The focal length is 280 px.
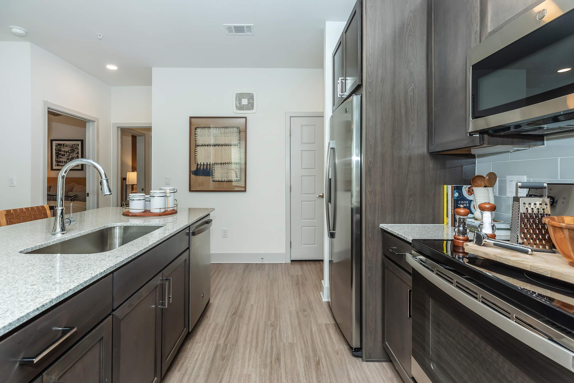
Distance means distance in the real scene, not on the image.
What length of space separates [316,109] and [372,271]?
2747mm

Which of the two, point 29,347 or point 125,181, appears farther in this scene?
point 125,181

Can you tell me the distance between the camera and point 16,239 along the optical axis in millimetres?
1319

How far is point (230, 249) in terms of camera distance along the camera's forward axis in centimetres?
395

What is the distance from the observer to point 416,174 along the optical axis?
1.78 m

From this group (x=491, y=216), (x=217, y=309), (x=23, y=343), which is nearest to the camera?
(x=23, y=343)

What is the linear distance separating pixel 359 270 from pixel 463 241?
2.36 ft

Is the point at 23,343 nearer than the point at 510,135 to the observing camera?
Yes

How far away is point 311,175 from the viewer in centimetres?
398

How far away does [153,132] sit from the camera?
3893 millimetres

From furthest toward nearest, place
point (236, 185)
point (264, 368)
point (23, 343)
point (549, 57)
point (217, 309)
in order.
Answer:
point (236, 185) > point (217, 309) > point (264, 368) > point (549, 57) > point (23, 343)

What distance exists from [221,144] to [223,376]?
9.56 ft

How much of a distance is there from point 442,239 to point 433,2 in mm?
1452

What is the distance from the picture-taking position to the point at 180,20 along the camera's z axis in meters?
2.74

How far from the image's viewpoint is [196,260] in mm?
2088

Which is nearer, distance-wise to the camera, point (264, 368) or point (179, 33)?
point (264, 368)

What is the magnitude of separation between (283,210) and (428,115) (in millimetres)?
2501

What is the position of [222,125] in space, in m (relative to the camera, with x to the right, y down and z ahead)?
(-0.92, -0.94, 3.89)

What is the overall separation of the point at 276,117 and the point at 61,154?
4539 millimetres

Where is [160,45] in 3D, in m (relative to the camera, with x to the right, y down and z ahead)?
(-1.49, -1.72, 3.24)

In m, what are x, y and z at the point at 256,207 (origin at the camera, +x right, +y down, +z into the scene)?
(-0.44, 0.24, 3.96)

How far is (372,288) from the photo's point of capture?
1759mm

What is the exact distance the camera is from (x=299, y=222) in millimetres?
3986
